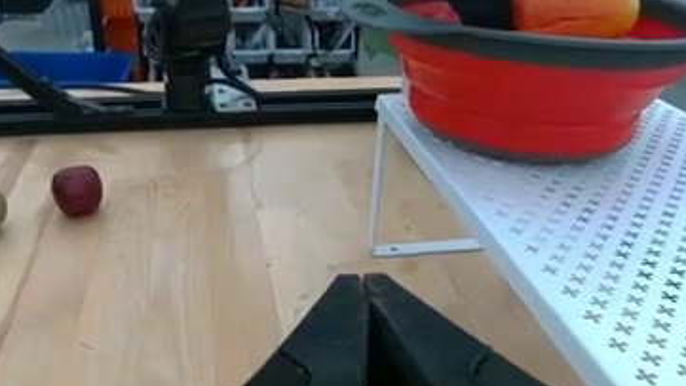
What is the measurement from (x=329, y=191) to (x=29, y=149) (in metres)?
0.350

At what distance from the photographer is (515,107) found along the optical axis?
12.99 inches

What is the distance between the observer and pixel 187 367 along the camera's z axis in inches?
15.30

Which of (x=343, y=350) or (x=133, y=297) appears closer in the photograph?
(x=343, y=350)

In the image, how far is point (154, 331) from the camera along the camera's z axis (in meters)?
0.417

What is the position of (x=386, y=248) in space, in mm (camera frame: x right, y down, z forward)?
(36, 47, 524)

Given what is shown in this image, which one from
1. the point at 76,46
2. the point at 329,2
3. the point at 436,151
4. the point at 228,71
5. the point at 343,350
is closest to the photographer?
the point at 343,350

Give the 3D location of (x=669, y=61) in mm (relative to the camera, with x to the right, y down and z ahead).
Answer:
(160, -64, 311)

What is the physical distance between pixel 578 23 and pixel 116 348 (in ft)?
1.138

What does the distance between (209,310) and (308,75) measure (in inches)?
80.94

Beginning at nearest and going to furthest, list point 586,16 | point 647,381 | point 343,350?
1. point 343,350
2. point 647,381
3. point 586,16

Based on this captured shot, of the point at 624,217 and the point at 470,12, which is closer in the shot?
the point at 624,217

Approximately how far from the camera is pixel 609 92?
319 millimetres

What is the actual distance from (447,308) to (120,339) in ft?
0.772

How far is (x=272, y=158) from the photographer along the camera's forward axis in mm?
680

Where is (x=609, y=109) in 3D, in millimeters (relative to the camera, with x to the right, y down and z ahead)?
(139, -44, 331)

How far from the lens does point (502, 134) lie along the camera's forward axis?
1.137 feet

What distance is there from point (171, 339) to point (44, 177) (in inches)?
11.83

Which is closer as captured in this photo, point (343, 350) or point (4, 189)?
point (343, 350)

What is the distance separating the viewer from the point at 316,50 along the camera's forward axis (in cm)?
241.4

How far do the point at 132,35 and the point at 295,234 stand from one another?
2.462m

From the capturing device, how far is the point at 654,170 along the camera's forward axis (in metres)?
0.368

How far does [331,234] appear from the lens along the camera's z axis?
1.784 feet
